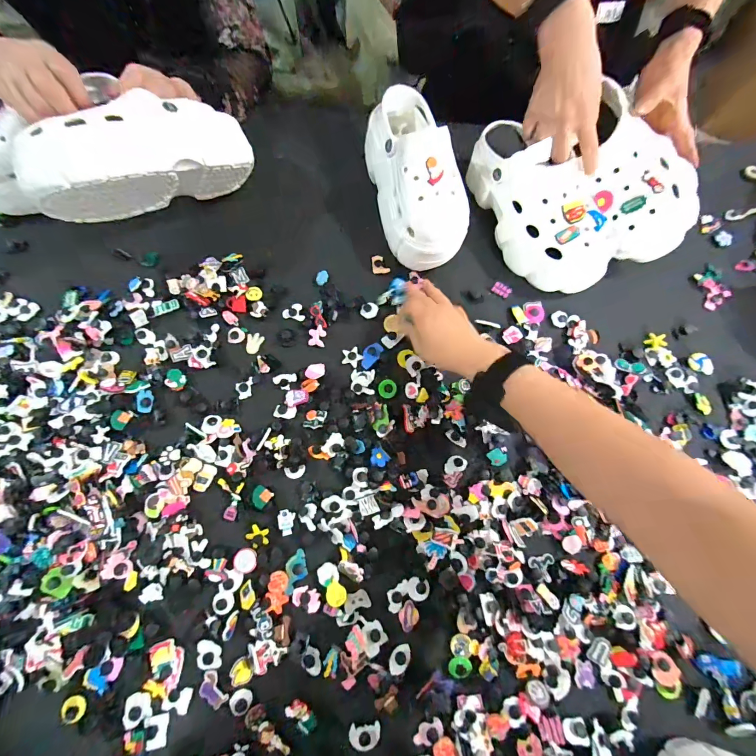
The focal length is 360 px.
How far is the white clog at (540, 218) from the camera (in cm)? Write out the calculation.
Edges: (497, 121), (580, 292)
Physical size ≈ 26.5 cm
Size in the image = √((580 − 497)² + (292 − 121)²) = 190 px
Distance from the camera = focal length × physical size ÷ size in the image = 360 × 26.5 ÷ 190 = 50.2 cm
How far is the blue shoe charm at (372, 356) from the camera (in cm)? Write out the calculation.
Edges: (377, 342), (364, 369)
Physical size ≈ 3.9 cm
Size in the image = √((377 − 364)² + (369 − 342)²) = 30 px
Distance from the camera = focal length × physical size ÷ size in the image = 360 × 3.9 ÷ 30 = 46.8 cm
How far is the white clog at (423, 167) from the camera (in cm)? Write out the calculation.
Edges: (392, 86), (439, 267)
Physical size ≈ 26.0 cm
Size in the image = √((439 − 392)² + (267 − 86)²) = 187 px
Distance from the camera = focal length × physical size ÷ size in the image = 360 × 26.0 ÷ 187 = 50.1 cm
